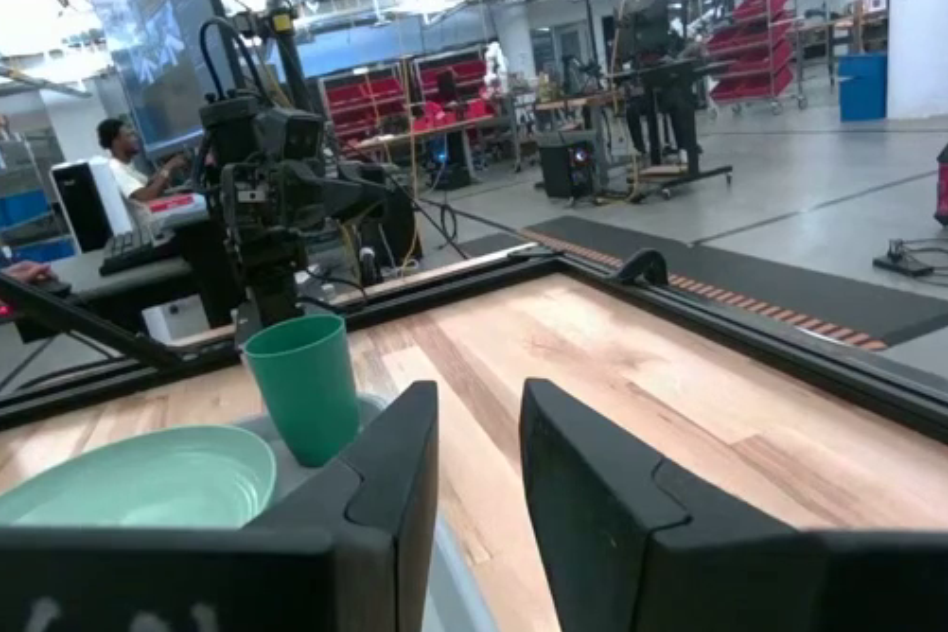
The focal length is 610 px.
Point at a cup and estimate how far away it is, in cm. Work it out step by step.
Position in the image: (298, 356)
Edge pixels: (267, 405), (352, 377)
Size in the image = √((352 − 267)² + (405 − 377)²) = 89 px
Actual size ≈ 6.8 cm
Depth = focal length × actual size / size in the image = 610 × 6.8 / 89 = 46.6 cm
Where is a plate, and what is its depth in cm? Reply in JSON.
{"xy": [184, 477], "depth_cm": 50.2}
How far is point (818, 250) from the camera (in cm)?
359.2
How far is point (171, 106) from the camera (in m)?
1.42
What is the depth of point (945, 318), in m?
2.55
